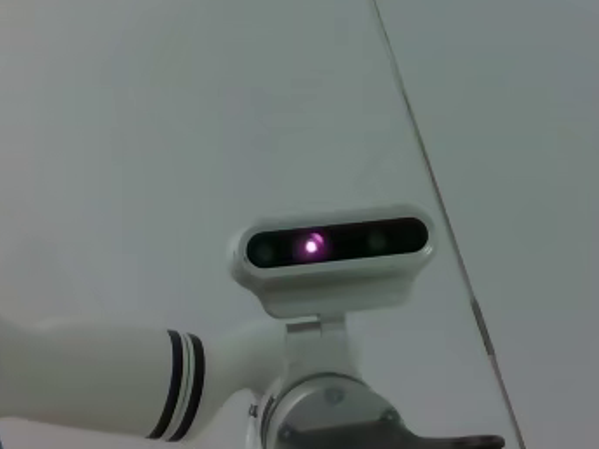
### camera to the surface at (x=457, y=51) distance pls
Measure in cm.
83.6

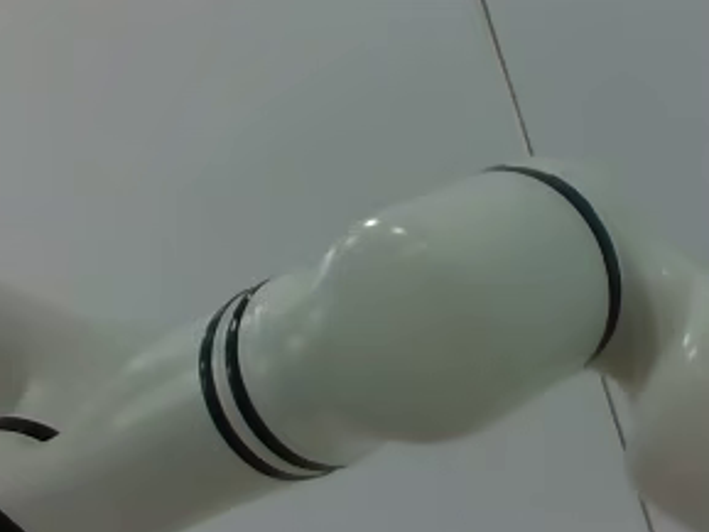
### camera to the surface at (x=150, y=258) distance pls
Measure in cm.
89.9

